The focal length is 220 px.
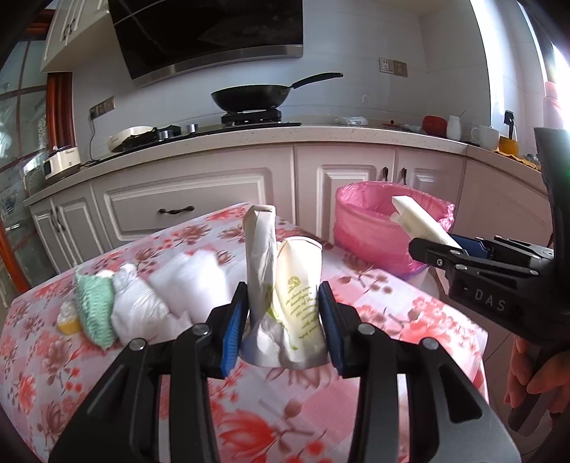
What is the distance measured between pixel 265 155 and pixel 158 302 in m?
0.45

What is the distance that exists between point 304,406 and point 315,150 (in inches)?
21.56

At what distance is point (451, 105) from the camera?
722 mm

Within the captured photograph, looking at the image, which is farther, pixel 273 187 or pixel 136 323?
pixel 273 187

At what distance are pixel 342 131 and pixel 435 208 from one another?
28.8cm

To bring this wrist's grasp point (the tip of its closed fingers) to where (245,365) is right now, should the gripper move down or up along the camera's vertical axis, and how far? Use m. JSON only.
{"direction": "down", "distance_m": 0.102}

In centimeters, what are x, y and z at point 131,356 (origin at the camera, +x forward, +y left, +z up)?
(5.5, 5.4, -4.4)

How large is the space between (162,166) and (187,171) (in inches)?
3.33

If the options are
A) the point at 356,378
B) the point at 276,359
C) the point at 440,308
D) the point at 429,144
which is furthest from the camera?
the point at 429,144

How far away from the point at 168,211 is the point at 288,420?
25.13 inches

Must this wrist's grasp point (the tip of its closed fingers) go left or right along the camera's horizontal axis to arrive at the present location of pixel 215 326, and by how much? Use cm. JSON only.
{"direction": "left", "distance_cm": 2.8}

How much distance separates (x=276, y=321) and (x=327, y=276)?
0.24 m

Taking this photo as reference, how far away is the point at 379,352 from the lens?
61mm

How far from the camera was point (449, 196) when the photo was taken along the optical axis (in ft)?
1.97

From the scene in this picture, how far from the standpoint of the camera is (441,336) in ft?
0.65

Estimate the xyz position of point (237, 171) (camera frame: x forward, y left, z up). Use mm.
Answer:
(576, 128, 173)

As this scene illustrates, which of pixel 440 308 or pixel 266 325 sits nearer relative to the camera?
pixel 266 325

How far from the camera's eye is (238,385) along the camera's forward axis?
0.580ft

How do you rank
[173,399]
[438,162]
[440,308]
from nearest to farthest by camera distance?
1. [173,399]
2. [440,308]
3. [438,162]

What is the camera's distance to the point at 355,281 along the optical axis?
30.5 centimetres

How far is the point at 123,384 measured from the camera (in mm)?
45

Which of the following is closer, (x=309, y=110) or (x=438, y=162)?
(x=438, y=162)

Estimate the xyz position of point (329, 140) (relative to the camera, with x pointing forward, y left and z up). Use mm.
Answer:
(506, -113, 233)

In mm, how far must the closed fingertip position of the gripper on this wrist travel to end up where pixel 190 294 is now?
130

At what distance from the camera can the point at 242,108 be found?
2.215ft

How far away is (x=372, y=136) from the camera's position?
0.50 meters

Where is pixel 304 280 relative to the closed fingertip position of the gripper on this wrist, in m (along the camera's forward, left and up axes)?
(-0.017, -0.011, 0.011)
